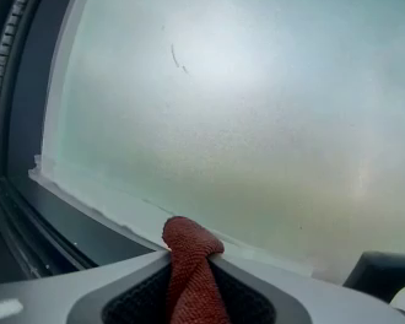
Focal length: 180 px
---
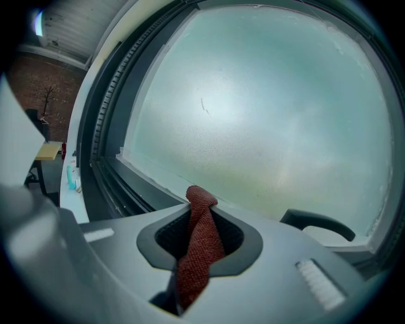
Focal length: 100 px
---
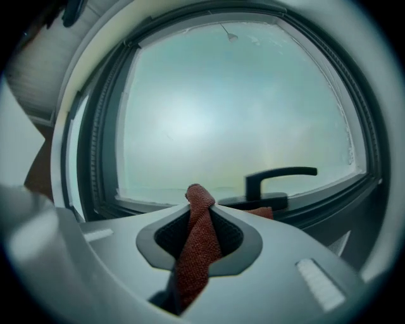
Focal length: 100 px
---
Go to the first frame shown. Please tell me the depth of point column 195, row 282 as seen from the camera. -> The scene depth at point column 195, row 282 is 0.084 m.
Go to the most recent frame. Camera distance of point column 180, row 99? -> Point column 180, row 99 appears at a camera distance of 0.205 m.
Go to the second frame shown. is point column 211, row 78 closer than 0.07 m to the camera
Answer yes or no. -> No.
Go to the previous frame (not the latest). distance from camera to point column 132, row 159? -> In camera coordinates, point column 132, row 159 has a depth of 0.215 m.
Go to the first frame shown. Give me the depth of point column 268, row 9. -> From where the picture was taken, point column 268, row 9 is about 0.107 m away.
